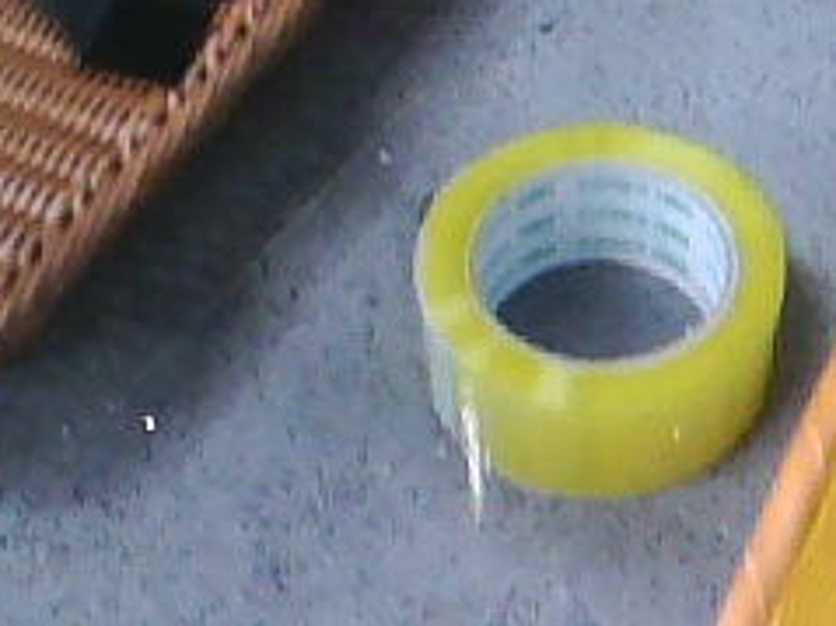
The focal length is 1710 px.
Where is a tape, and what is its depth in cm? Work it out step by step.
Pixel: (627, 194)
Opposite edges: (593, 123), (610, 494)
Size in pixels = √((610 - 593)² + (494 - 123)²) = 371 px
Actual size ≈ 11.8 cm
Depth = focal length · actual size / size in pixels = 1710 · 11.8 / 371 = 54.4 cm
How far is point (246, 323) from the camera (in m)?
0.55
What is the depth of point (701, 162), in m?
0.53
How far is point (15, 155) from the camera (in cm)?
57.3
